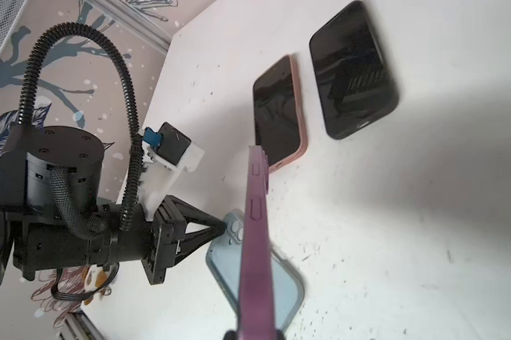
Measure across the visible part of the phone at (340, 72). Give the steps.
Actual size ≈ 7.3 cm
Edges: (317, 82), (381, 56)
Size in the image = √((381 − 317)² + (82 − 56)²) = 69 px
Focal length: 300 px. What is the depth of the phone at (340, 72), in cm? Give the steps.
Distance from the camera = focal length × actual size / size in the image = 300 × 7.3 / 69 = 31.7 cm
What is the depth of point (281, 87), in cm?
39.1
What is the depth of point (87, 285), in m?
0.606
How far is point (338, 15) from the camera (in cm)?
35.6
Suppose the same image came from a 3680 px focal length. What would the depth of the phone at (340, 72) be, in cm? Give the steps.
Distance from the camera = focal length × actual size / size in the image = 3680 × 7.3 / 69 = 389.3 cm
